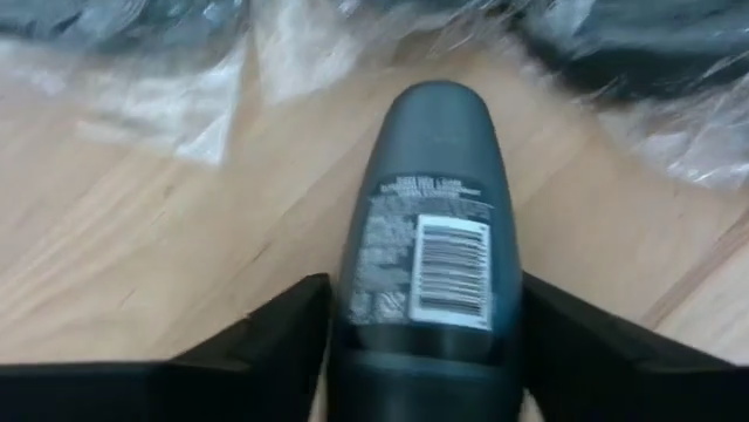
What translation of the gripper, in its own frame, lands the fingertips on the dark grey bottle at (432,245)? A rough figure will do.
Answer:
0 centimetres to the right, then 2 centimetres up, then 2 centimetres back
